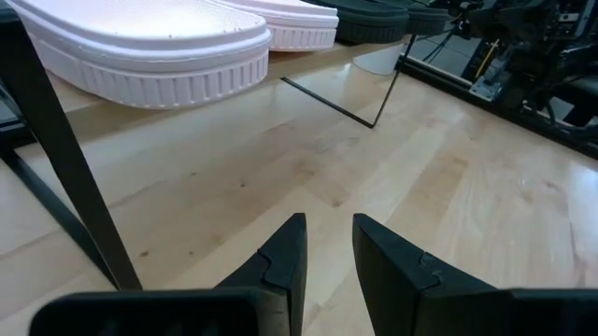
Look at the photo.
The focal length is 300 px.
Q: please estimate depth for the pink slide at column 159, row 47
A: 96mm
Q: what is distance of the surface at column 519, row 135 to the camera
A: 587mm
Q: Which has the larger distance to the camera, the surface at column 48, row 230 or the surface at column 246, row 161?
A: the surface at column 246, row 161
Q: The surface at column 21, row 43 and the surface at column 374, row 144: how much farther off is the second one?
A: 350mm
